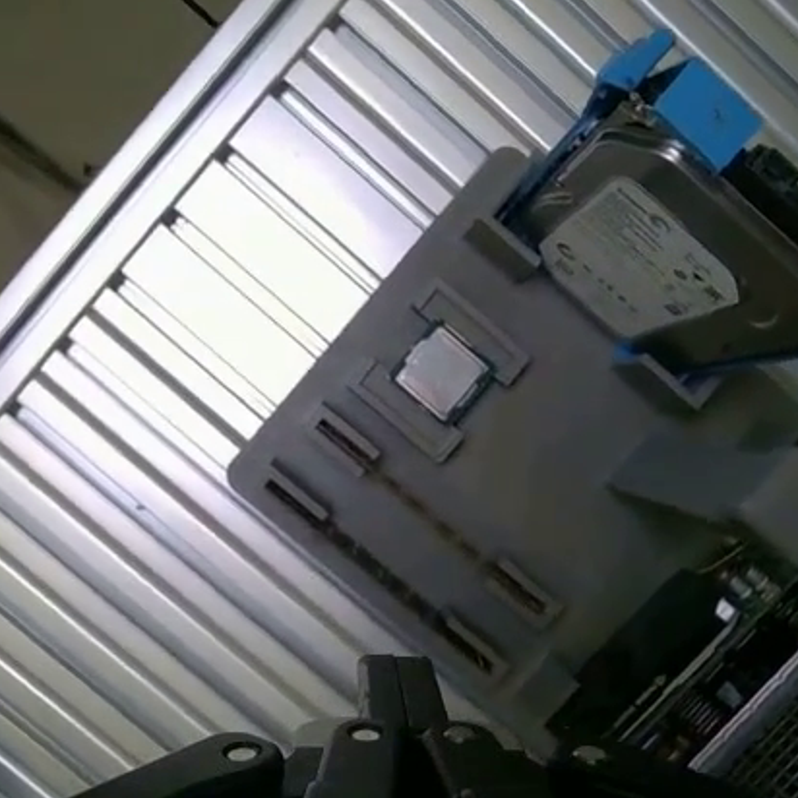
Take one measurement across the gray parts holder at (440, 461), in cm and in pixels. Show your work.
True span: about 17.1 cm
Opposite edges: (370, 611), (613, 341)
Apparent span = sqrt((613 - 370)^2 + (611 - 341)^2) = 363 px
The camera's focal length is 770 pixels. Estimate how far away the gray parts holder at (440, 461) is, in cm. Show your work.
Distance from the camera = focal length * true span / apparent span = 770 * 17.1 / 363 = 36.3 cm
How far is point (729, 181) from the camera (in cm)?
21.1
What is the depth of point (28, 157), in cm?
110.9
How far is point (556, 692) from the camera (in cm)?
35.0
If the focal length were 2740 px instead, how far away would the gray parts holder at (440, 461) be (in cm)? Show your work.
Distance from the camera = focal length * true span / apparent span = 2740 * 17.1 / 363 = 129.1 cm
